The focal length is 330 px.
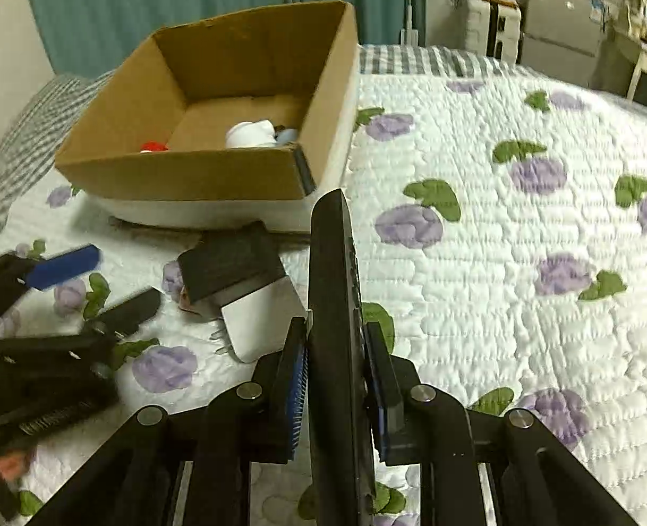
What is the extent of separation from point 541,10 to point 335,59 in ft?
5.046

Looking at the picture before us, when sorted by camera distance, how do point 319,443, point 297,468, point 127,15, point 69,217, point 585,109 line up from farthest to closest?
point 127,15 > point 69,217 > point 585,109 > point 297,468 > point 319,443

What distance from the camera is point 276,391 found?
0.079 meters

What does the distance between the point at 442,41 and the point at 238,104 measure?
1843 mm

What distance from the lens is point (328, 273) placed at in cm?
11.6

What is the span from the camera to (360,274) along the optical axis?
0.718ft

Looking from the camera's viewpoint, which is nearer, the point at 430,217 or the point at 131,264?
the point at 430,217

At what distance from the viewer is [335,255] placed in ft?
0.393

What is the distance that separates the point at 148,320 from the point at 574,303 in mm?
246

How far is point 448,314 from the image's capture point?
187mm

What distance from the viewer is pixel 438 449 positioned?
56 mm

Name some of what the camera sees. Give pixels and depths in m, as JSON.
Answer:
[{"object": "black remote control", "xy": [332, 290], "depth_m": 0.110}, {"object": "quilt", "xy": [521, 259], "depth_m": 0.192}, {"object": "white card", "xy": [259, 318], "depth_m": 0.202}]

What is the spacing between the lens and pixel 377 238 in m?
0.230

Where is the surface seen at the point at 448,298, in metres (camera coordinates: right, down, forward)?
(0.077, 0.023, 0.193)

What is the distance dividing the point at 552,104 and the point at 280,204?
0.924 ft

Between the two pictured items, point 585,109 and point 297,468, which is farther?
point 585,109

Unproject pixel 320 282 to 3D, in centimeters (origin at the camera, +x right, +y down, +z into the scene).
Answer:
(-0.1, 0.7, 11.6)

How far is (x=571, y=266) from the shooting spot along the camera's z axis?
177mm
